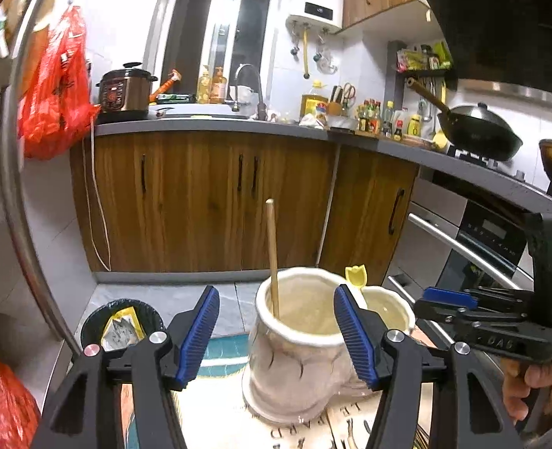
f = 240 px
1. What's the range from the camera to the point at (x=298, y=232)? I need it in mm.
1142
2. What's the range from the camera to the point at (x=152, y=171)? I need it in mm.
847
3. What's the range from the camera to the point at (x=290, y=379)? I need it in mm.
148
